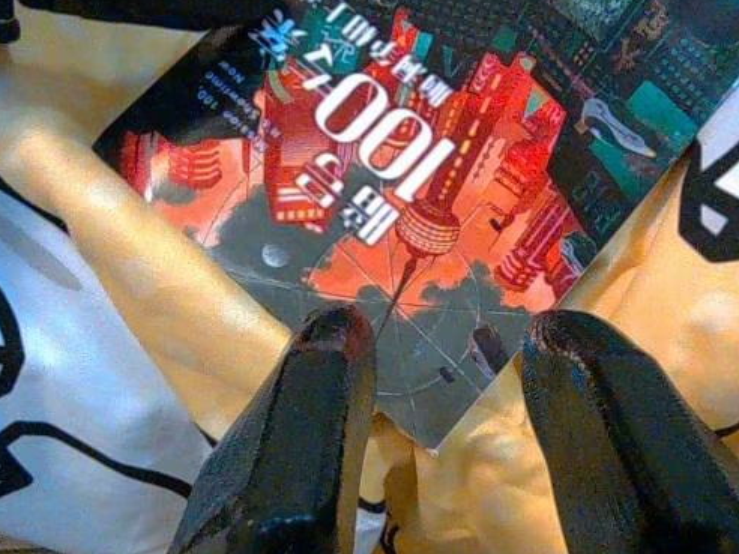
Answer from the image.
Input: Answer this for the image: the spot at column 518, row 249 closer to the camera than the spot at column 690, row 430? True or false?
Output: False.
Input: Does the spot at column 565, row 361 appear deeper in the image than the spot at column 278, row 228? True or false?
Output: False.
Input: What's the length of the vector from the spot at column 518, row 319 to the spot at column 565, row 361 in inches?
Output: That's roughly 4.0 inches.
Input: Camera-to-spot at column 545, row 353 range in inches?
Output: 3.6 inches, roughly.
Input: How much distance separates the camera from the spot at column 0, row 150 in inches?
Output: Depth: 7.4 inches.
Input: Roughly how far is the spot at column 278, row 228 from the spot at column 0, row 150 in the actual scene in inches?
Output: The distance is about 3.4 inches.
